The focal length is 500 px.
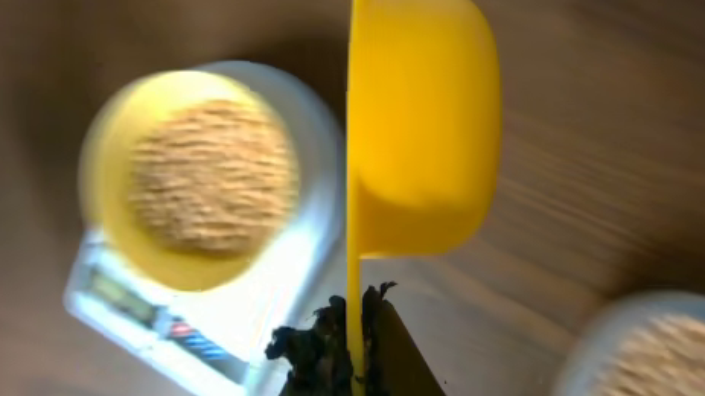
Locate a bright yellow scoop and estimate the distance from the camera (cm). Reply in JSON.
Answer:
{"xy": [422, 125], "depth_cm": 9.0}

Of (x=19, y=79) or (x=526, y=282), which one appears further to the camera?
(x=19, y=79)

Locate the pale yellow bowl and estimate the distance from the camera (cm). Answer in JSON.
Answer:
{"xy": [191, 171], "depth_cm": 29.6}

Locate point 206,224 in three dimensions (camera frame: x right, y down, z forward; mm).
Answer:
(-88, 16, 297)

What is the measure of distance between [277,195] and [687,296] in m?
0.212

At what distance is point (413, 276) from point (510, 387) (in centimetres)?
9.1

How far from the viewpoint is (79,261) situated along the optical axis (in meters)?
0.373

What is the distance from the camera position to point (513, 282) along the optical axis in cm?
31.3

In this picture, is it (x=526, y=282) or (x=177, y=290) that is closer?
(x=177, y=290)

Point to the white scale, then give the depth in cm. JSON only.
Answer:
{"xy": [226, 338], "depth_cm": 33.2}

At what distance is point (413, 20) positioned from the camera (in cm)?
9.3

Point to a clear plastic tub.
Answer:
(690, 369)

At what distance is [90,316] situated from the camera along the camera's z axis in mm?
358

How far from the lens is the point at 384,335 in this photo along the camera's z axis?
0.252 ft

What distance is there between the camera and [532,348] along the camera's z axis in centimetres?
31.4

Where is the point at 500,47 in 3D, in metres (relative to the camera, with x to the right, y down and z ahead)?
(0.091, -0.093, 0.302)

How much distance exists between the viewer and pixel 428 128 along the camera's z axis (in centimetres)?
9.0

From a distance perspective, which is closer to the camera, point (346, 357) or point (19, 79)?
point (346, 357)

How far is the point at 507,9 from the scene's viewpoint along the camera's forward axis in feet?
0.981

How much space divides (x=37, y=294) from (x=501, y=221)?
0.353 metres

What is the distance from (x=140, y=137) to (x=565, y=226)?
26.1 cm
